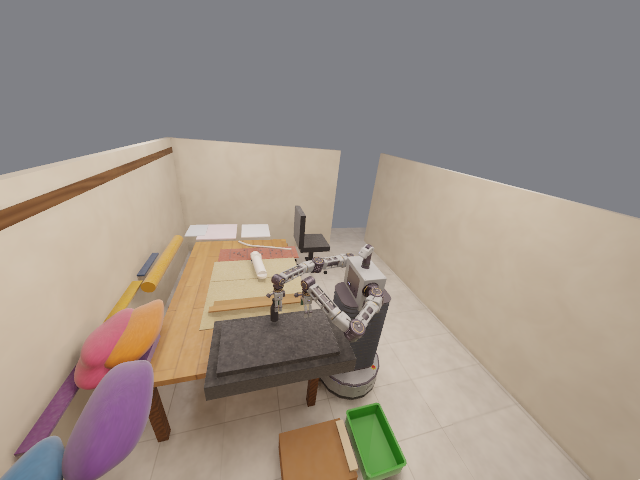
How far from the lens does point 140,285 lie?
221.0cm

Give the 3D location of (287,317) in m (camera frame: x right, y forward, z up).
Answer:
(-0.253, 1.840, -0.603)

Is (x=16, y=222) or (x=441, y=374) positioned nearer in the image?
(x=16, y=222)

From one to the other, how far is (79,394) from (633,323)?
369.5cm

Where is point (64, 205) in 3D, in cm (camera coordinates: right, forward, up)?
(-157.0, 145.3, 21.2)

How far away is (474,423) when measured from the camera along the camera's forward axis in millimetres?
2116

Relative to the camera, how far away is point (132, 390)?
124.0 cm

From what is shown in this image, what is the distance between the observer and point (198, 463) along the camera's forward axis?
5.583ft

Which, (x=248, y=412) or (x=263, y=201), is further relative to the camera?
(x=263, y=201)

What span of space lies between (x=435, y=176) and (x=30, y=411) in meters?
4.072

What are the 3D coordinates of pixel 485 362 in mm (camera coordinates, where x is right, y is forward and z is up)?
(1850, 2644, -1370)

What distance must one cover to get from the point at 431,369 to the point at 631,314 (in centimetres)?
159.9

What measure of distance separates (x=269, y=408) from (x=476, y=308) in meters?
2.440

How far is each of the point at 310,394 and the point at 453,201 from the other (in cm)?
270.5

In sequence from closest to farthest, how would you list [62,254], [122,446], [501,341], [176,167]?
[122,446]
[62,254]
[501,341]
[176,167]

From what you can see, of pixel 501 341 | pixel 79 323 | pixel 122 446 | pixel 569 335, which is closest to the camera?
pixel 122 446

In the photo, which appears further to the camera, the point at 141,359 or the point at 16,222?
the point at 141,359

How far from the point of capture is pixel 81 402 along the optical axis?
153.5cm

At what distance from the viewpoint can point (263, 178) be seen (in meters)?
4.071

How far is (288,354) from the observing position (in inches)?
60.90

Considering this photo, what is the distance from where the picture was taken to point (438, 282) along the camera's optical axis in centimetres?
327.2

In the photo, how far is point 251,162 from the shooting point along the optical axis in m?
3.908

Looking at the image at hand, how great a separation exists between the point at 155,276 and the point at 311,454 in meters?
1.967
